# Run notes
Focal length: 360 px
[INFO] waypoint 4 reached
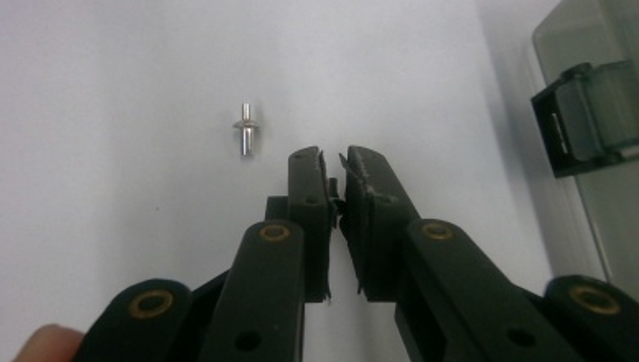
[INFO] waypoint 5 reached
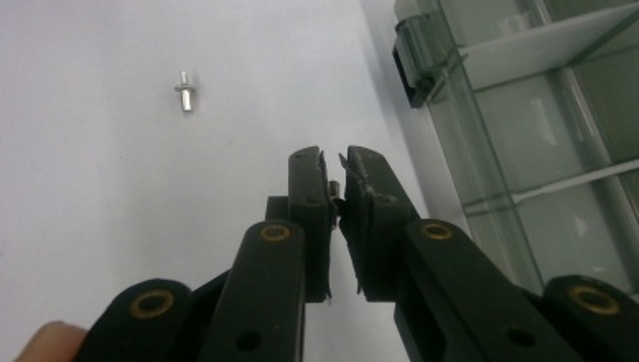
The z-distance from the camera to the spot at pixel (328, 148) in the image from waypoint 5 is 15.5 centimeters.
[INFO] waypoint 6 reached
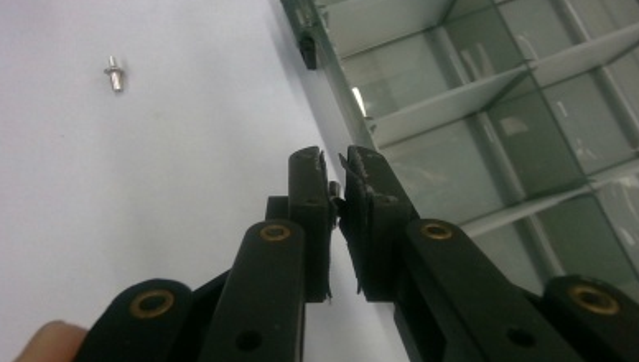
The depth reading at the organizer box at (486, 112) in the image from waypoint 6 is 17.0 centimeters.
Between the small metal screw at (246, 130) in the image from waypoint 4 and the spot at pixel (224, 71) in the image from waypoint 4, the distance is 2.6 centimeters.
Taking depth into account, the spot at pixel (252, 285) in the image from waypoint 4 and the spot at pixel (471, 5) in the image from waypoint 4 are 12.2 centimeters apart.
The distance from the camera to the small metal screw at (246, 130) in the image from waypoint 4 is 11.9 centimeters.
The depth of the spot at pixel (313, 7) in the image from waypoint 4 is 12.9 centimeters.
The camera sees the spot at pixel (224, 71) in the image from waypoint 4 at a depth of 12.7 centimeters.
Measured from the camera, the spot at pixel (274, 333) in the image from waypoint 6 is 5.0 centimeters away.
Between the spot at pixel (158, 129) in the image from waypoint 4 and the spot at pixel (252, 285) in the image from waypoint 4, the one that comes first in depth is the spot at pixel (252, 285) in the image from waypoint 4.
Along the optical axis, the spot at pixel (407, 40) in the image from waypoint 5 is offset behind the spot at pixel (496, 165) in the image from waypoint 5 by 2.0 centimeters.
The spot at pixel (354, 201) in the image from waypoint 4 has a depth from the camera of 8.8 centimeters.
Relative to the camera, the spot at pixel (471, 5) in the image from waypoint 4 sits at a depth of 12.7 centimeters.
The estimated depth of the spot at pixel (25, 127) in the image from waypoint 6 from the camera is 17.8 centimeters.
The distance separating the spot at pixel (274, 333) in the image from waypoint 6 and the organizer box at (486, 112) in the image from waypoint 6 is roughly 15.7 centimeters.
